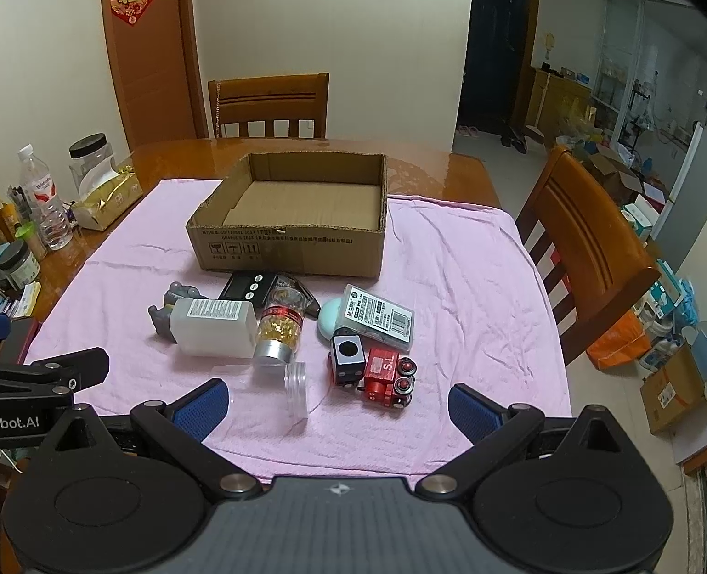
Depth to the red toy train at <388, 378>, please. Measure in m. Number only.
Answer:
0.3
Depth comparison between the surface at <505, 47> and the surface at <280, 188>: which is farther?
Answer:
surface at <505, 47>
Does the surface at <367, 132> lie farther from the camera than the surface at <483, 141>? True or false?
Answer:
False.
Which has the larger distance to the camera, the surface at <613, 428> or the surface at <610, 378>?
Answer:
surface at <610, 378>
